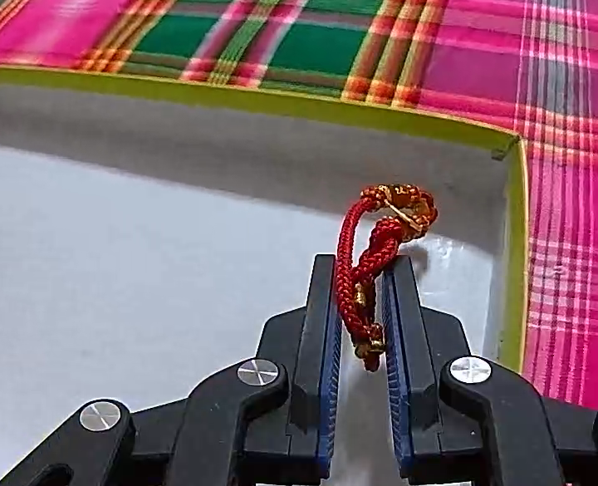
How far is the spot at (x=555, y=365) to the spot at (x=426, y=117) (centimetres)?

The spot at (x=555, y=365) and the spot at (x=426, y=117) are 8.5 cm apart.

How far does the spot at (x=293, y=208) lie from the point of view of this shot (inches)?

The range from the camera to the spot at (x=293, y=208) is 6.8 in.

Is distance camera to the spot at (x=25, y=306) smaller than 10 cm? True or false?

false

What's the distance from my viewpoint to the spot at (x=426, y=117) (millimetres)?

The estimated depth of the spot at (x=426, y=117) from the camera is 147 mm.

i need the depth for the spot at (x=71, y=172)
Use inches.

The range from the camera to the spot at (x=71, y=172) is 7.8 in.

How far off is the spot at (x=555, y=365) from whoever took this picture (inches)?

Relative to the camera, the spot at (x=555, y=365) sits at a depth of 5.3 in.

